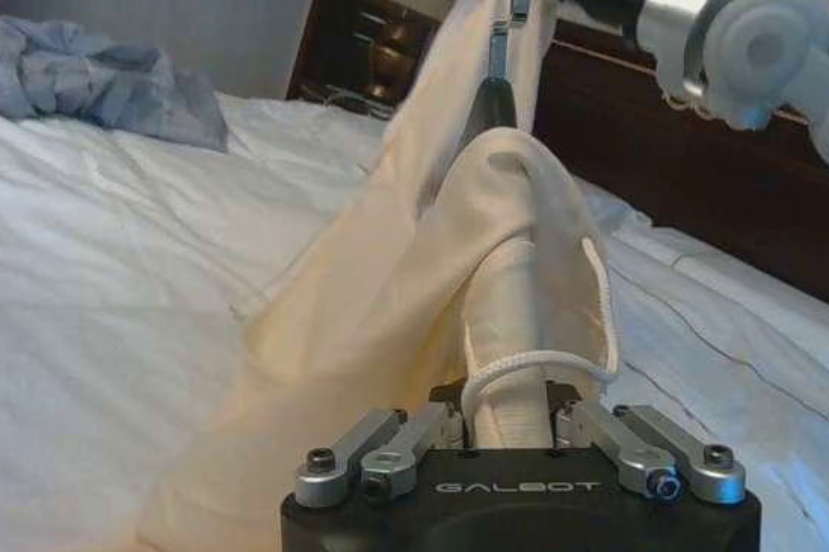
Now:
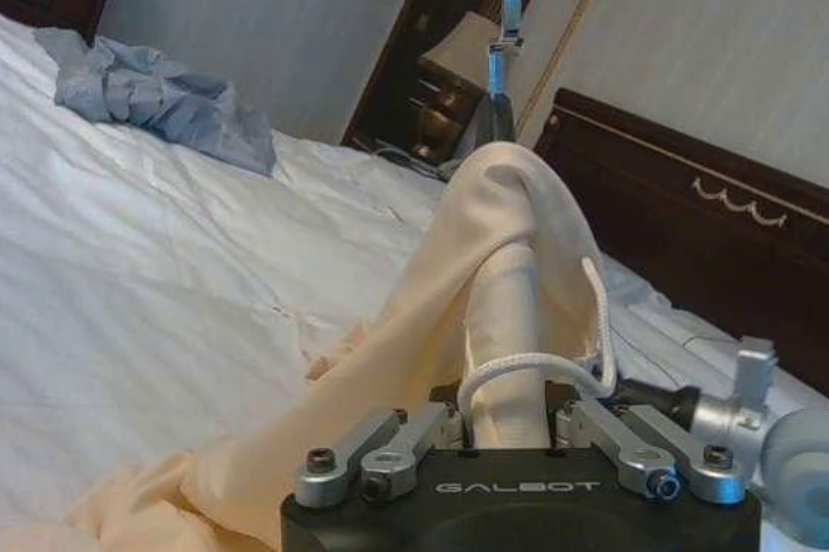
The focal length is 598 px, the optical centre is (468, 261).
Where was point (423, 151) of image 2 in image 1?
[378, 92]
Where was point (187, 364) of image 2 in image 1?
[185, 400]
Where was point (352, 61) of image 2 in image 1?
[286, 0]
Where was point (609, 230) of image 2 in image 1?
[580, 152]
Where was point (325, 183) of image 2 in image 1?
[284, 147]
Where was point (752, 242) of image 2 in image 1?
[727, 149]
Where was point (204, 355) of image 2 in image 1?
[200, 385]
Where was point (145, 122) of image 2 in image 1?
[76, 111]
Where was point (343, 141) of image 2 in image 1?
[290, 91]
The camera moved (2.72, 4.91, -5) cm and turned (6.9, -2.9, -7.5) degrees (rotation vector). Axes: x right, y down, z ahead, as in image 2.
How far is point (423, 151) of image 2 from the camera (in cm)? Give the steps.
Same point in image 1: (378, 92)
Lens distortion: small
With the camera's turn undone = (378, 92) rotated by (-6.9, 2.9, 7.5) degrees = (428, 160)
Disparity in y = 160 - 151 = 9 px, too small to triangulate
Estimated depth ~ 289.9 cm
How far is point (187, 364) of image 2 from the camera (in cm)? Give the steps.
Same point in image 1: (185, 400)
Lens distortion: small
With the camera's turn undone = (185, 400) rotated by (-6.9, 2.9, 7.5) degrees = (192, 437)
Disparity in y = 437 - 364 = 73 px
Pixels from centre = 437 - 261 = 176 px
Depth = (focal length * move down - pixels from centre * move ahead) / disparity = (598 * 4.91 - 176 * (-5)) / 73 = (2936.18 - (-880)) / 73 = 3816.18 / 73 = 52.3 cm
